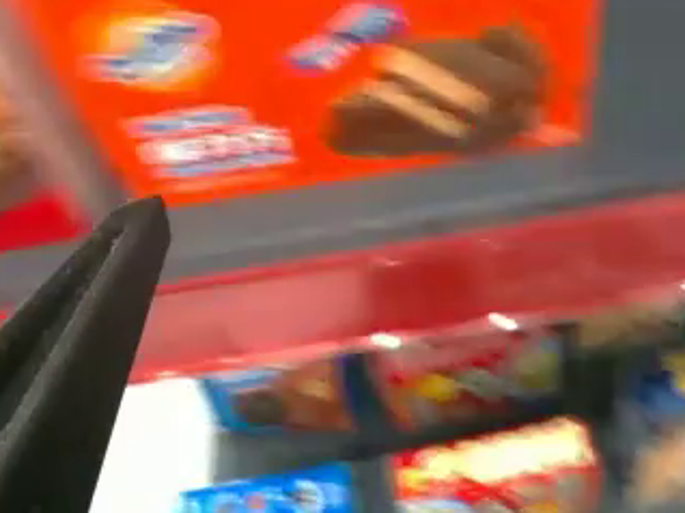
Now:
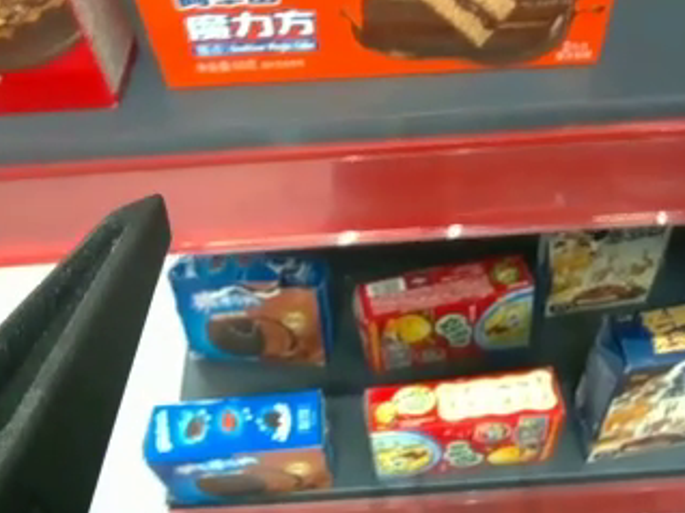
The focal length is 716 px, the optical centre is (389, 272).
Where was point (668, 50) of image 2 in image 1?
[654, 119]
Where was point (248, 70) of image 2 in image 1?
[227, 185]
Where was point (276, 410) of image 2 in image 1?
[304, 487]
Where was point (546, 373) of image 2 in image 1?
[575, 427]
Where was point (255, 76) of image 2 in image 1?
[234, 190]
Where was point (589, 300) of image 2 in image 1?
[615, 339]
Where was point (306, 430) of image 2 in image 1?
[335, 505]
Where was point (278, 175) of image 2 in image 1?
[264, 292]
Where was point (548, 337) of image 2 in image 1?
[578, 383]
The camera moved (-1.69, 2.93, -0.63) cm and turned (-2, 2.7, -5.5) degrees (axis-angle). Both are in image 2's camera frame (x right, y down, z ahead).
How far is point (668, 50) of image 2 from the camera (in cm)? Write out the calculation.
In image 1: (654, 119)
Lens distortion: small
Corrected for the turn = (654, 119) rotated by (2, -2.7, 5.5) degrees = (633, 120)
Parallax in y = 120 - 50 = 70 px
Pixels from centre = 120 - 272 = -152 px
Depth = (focal length · move down - pixels from centre · move ahead) / parallax = (716 · 2.93 - (-152) · (-0.63)) / 70 = (2097.88 - 95.76) / 70 = 2002.12 / 70 = 28.6 cm
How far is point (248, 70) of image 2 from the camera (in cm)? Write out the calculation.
In image 1: (227, 185)
Lens distortion: small
Corrected for the turn = (227, 185) rotated by (2, -2.7, 5.5) degrees = (201, 141)
Parallax in y = 141 - 70 = 71 px
Pixels from centre = 141 - 272 = -131 px
Depth = (focal length · move down - pixels from centre · move ahead) / parallax = (716 · 2.93 - (-131) · (-0.63)) / 71 = (2097.88 - 82.53) / 71 = 2015.35 / 71 = 28.4 cm
